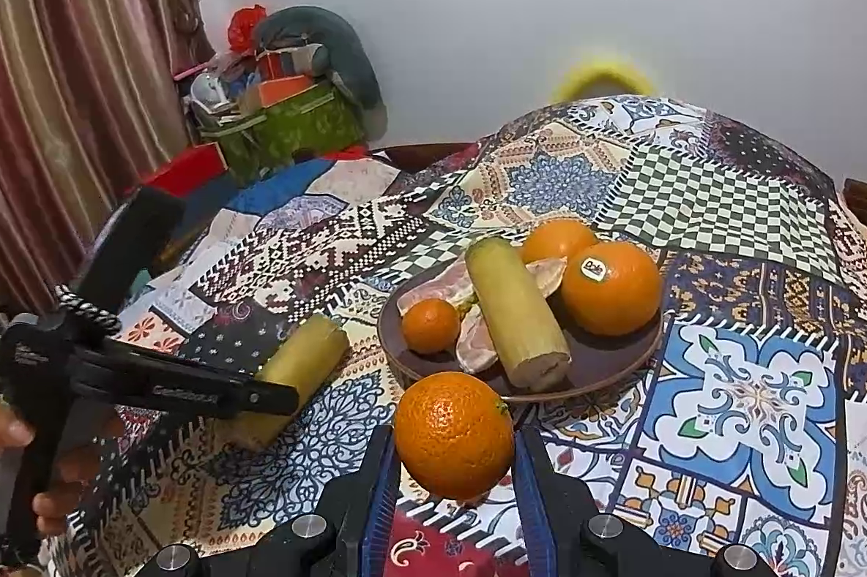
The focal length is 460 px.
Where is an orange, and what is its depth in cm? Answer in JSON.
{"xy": [454, 426], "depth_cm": 10.4}
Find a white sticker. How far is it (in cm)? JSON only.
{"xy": [592, 268], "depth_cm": 26.2}
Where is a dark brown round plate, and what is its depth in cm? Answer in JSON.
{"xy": [600, 360], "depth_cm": 26.4}
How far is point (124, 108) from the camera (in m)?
1.280
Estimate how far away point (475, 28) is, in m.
1.269
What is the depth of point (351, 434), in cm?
26.3
